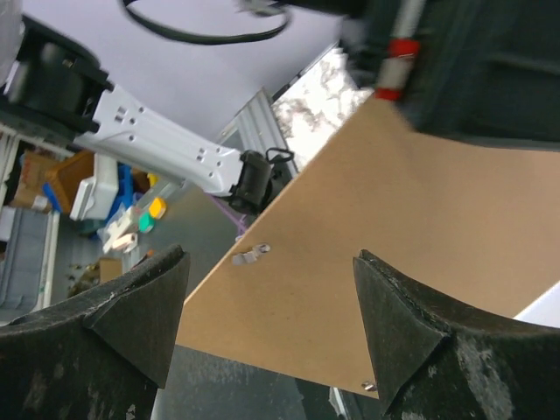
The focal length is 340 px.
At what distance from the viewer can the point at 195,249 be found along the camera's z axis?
0.74 meters

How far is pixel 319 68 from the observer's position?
65.7cm

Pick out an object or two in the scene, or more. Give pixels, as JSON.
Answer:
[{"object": "brown board", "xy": [350, 245]}]

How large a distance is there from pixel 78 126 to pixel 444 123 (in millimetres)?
352

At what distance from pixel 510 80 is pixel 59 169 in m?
2.38

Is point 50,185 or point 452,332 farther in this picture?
point 50,185

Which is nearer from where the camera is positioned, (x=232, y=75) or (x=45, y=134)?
(x=45, y=134)

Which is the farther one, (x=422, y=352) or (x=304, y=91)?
(x=304, y=91)

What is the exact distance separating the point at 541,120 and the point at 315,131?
52.3 centimetres

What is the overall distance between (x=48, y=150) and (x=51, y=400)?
275.8 centimetres

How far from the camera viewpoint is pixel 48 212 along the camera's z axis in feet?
7.05

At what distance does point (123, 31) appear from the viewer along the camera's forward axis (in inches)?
23.22

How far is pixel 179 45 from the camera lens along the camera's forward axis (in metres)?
0.63

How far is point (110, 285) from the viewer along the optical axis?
0.10 m

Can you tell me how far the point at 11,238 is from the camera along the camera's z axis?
1.90 m

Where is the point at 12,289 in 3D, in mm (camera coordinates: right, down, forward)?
(-1410, 400, 1767)

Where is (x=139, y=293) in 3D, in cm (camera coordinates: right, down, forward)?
(-4.2, 2.4, 10.1)

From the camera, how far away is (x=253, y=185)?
500 millimetres
